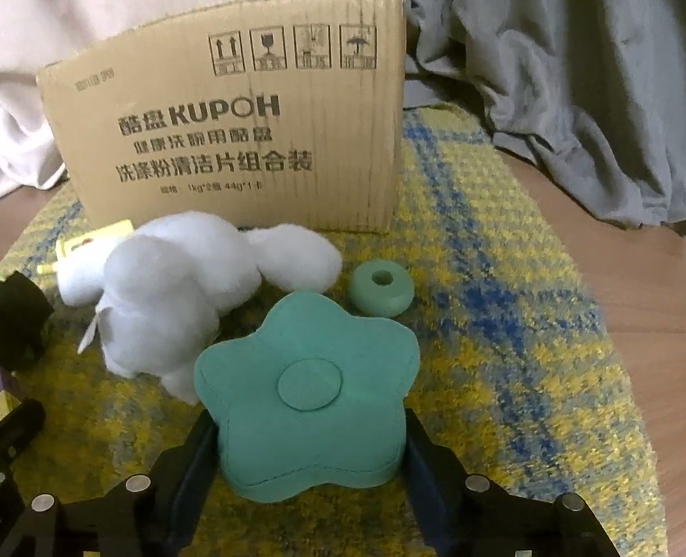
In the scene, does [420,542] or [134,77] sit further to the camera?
[134,77]

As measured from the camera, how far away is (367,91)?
0.511ft

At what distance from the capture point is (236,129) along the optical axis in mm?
174

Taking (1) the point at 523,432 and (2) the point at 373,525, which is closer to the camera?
(2) the point at 373,525

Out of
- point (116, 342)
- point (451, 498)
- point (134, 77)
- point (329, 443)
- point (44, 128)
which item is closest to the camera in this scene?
point (451, 498)

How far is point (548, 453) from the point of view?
0.12 m

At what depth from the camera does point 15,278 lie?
13.2 cm

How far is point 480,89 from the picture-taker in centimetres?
37.7

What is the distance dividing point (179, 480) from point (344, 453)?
46mm

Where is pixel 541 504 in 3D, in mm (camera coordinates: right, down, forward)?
(52, 53, 62)

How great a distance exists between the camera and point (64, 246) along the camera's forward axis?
169 mm

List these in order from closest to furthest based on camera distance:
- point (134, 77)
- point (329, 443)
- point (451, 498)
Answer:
point (451, 498) < point (329, 443) < point (134, 77)

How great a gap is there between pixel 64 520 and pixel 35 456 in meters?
0.11

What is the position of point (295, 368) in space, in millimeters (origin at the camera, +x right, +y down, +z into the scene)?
(-15, 29, 107)

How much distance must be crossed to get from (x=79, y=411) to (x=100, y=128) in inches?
6.74

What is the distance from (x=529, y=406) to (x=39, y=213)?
482 millimetres

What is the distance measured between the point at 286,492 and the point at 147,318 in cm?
8.1

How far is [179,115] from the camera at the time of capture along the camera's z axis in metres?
0.17

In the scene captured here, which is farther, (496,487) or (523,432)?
(523,432)

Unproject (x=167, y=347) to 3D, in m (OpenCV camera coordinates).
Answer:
(-0.067, 0.025, 0.119)

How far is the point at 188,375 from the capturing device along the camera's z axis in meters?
0.13

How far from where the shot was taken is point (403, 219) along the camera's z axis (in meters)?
0.24

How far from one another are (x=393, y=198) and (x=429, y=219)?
0.157ft
